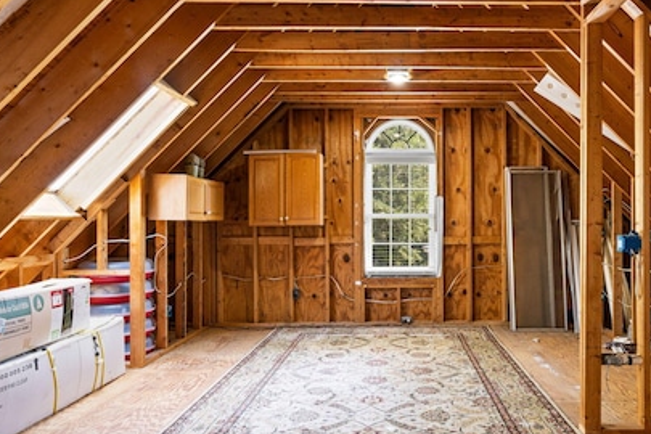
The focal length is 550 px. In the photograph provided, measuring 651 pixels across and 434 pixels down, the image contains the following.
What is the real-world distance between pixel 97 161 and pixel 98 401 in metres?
1.78

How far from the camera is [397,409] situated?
332 cm

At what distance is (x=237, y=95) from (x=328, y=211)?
1.84 meters

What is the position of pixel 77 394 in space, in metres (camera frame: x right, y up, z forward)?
(-1.58, -1.15, 3.79)

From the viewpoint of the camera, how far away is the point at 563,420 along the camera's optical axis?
298 centimetres

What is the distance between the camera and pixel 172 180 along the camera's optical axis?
496 cm

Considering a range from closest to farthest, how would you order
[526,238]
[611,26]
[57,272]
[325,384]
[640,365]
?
[640,365] → [611,26] → [325,384] → [57,272] → [526,238]

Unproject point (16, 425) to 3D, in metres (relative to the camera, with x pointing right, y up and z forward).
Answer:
(-1.65, -1.13, 3.22)

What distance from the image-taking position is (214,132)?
566 centimetres

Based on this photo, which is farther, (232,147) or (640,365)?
(232,147)

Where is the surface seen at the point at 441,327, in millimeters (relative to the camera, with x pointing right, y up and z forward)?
(1282, -1216, 5918)

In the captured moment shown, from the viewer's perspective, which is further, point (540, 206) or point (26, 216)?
point (540, 206)

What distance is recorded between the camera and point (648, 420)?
2.72m

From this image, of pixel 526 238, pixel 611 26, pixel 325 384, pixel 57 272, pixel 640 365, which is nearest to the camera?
pixel 640 365

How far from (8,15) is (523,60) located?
11.8 ft

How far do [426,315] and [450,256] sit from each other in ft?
2.44

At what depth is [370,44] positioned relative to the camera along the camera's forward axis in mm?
4295

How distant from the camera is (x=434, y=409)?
3288 millimetres

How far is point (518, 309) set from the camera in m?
5.73

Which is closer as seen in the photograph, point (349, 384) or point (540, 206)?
point (349, 384)

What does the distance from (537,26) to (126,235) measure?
4.35 m

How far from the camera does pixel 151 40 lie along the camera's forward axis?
3505mm

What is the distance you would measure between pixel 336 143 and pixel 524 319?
2875mm
